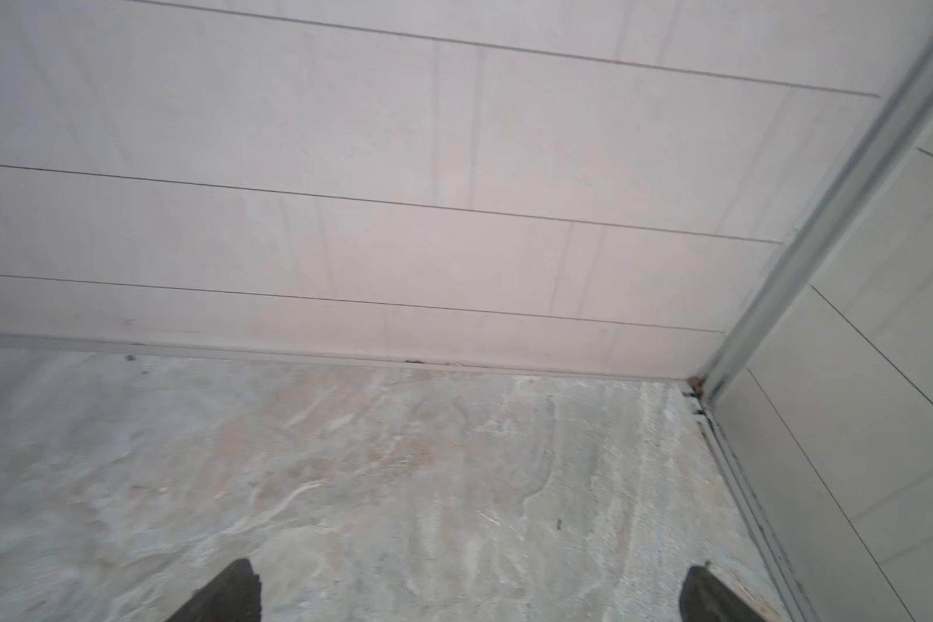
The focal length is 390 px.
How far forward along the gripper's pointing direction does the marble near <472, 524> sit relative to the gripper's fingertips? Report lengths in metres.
0.208
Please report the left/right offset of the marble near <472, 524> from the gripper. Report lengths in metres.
left by 0.009
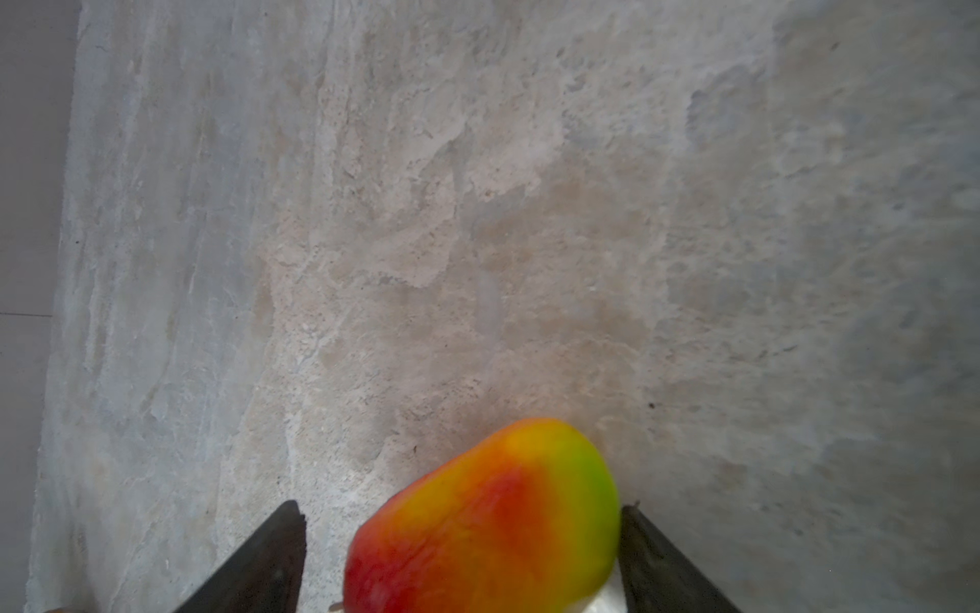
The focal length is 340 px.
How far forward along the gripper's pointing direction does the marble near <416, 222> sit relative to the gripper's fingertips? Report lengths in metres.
0.069
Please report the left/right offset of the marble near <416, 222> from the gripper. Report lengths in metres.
left by 0.021
